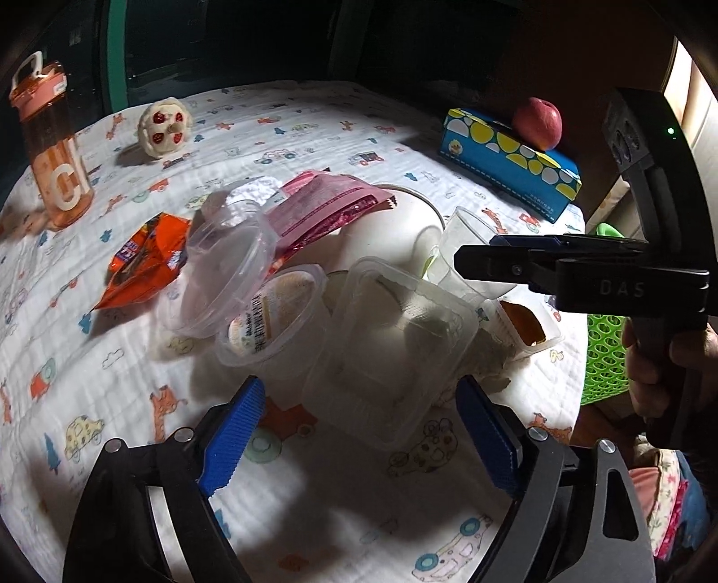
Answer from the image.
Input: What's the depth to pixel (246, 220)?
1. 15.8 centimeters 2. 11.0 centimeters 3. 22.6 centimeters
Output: 1
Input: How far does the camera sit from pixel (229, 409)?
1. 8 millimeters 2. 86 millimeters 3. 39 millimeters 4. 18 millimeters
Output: 2
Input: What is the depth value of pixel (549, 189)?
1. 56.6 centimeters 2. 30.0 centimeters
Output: 2
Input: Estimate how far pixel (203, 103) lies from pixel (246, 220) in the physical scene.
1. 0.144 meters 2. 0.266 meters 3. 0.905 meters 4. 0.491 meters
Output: 4
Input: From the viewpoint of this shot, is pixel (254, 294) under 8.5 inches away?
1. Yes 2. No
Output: 1
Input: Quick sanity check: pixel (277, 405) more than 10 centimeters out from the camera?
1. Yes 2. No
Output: 1
